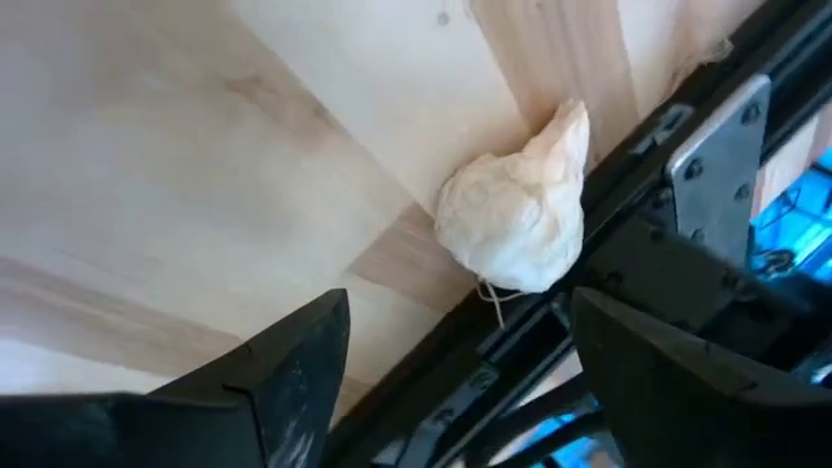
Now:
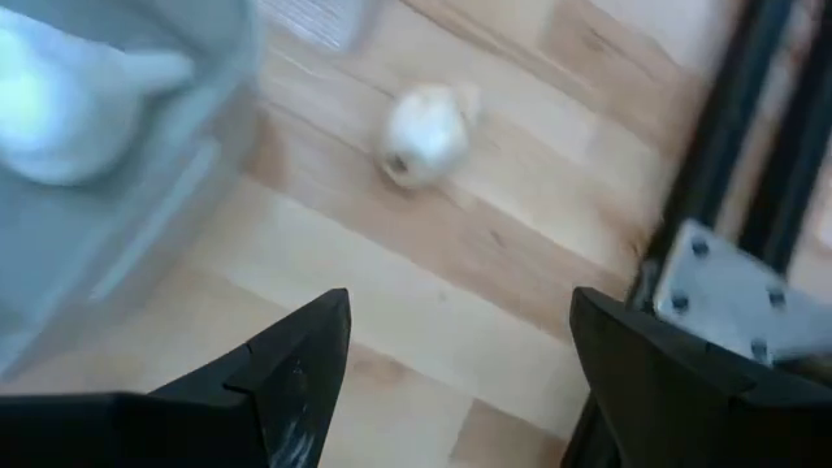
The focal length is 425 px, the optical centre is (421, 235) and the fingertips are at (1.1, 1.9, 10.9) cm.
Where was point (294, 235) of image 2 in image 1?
out of view
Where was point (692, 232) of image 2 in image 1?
[754, 92]
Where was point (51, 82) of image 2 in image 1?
out of view
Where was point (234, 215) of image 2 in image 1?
out of view
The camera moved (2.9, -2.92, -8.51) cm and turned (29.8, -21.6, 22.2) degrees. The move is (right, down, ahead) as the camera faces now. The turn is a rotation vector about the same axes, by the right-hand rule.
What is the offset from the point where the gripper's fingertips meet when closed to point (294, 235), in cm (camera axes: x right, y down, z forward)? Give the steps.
In image 1: out of view, so can't triangulate
Depth ~ 18.3 cm
Right of the camera = (x - centre x) * depth / focal length = (294 - 421) * 18.3 / 425 = -5.5 cm
Down from the camera = (y - centre y) * depth / focal length = (235 - 235) * 18.3 / 425 = 0.0 cm
From the fingertips = (right, down, depth) - fingertips = (-5.5, 0.0, 18.3) - (1.1, 1.9, 10.9) = (-6.6, -1.9, 7.4) cm
Between the fingers? no
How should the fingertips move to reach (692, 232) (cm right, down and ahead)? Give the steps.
In image 1: (754, 92)
Lens distortion: small
Without the rotation = (754, 92) rotated by (-29.8, 21.6, -22.2) degrees = (971, 120)
Parallax in x = 971 - 692 = 279 px
Pixels from centre = 971 - 421 = 550 px
Depth = (focal length * move right - pixels from centre * move ahead) / parallax = (425 * 2.9 - 550 * (-8.51)) / 279 = (1232.5 - (-4680.5)) / 279 = 5913 / 279 = 21.2 cm
Right of the camera ~ 13.7 cm
Down from the camera ~ -0.2 cm
From the fingertips = (right, down, depth) - fingertips = (13.7, -0.2, 21.2) - (1.1, 1.9, 10.9) = (12.6, -2.1, 10.3) cm
Between the fingers? no
